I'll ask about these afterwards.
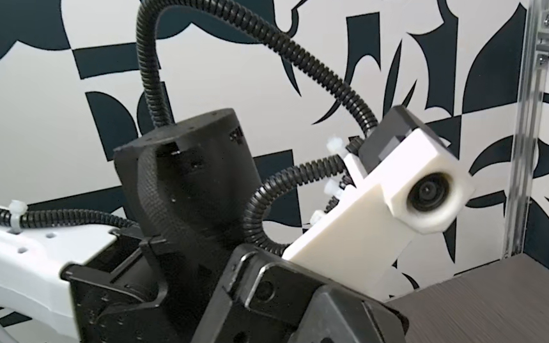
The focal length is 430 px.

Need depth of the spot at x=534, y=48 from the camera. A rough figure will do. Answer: ~744 mm
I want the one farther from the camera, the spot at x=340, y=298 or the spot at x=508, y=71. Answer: the spot at x=508, y=71
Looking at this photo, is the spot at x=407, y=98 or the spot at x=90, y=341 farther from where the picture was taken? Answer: the spot at x=407, y=98
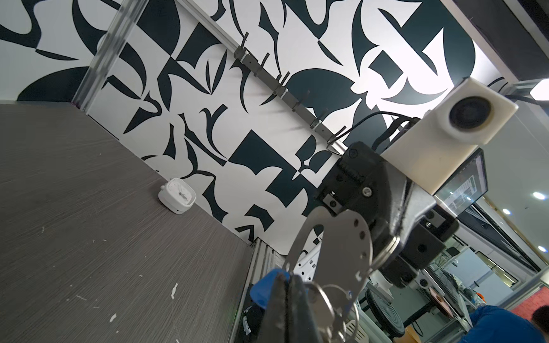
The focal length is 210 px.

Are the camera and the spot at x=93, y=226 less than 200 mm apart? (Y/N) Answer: N
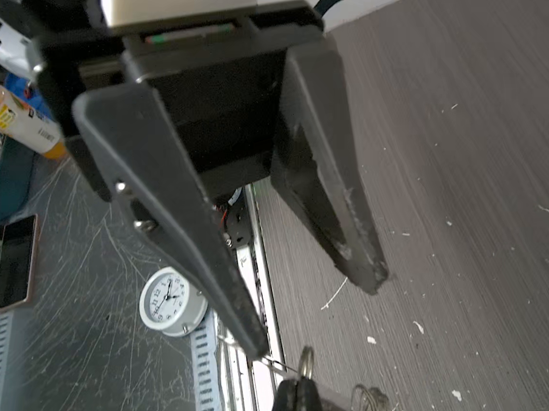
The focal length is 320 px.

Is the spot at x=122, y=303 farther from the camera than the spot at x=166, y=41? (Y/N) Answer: Y
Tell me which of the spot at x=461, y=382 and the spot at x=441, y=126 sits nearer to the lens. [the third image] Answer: the spot at x=461, y=382
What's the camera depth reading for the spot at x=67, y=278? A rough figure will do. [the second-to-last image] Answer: ~364 mm
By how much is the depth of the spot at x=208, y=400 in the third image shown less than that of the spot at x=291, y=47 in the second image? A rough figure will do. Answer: 217 mm
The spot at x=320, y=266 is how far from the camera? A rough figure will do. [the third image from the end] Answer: ~195 mm
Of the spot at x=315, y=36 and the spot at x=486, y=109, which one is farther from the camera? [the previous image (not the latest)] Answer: the spot at x=315, y=36
